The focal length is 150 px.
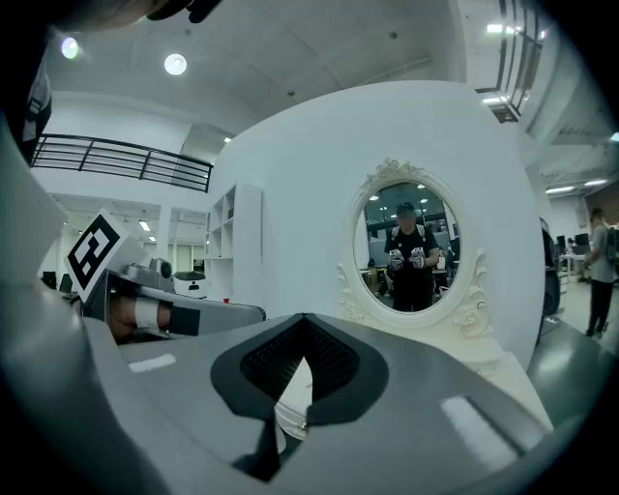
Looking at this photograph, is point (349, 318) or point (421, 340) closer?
point (421, 340)

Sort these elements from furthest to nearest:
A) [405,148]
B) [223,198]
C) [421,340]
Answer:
[223,198]
[405,148]
[421,340]

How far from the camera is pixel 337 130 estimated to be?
29.69 inches

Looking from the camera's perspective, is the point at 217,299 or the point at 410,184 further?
the point at 217,299

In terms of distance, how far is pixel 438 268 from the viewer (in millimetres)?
451

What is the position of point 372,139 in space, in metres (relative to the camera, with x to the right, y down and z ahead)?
(0.325, -0.520, 0.604)

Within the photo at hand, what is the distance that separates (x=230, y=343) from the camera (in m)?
0.063

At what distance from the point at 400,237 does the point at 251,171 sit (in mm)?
1551

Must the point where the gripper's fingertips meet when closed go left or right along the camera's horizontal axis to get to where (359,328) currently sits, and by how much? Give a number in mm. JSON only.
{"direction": "right", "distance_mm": 40}

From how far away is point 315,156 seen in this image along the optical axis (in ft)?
2.825

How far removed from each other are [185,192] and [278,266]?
3265 mm

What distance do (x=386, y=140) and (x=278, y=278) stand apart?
1.066m

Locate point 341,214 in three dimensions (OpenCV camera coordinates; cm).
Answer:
(17.3, -15.0, 72.0)

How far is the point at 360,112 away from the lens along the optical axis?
648 millimetres

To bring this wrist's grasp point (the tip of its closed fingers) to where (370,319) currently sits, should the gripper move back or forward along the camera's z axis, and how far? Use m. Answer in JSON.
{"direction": "forward", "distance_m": 0.471}

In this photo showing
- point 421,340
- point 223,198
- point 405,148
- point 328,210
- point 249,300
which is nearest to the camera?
point 421,340

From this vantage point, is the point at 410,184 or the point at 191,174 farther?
the point at 191,174

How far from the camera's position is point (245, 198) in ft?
3.741

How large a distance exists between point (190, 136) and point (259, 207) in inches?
178.83

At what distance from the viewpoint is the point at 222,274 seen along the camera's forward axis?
144.3cm

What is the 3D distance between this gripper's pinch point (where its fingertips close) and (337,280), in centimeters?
64.5

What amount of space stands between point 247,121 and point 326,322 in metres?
5.120

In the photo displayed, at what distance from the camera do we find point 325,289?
763mm

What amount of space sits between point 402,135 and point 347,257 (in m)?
0.632

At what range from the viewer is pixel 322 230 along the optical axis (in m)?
0.799

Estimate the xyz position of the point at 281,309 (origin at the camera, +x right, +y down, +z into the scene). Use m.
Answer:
(-0.186, 0.478, 0.995)

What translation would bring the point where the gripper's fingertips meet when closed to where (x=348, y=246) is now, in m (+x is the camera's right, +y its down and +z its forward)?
(0.201, -0.042, 0.571)
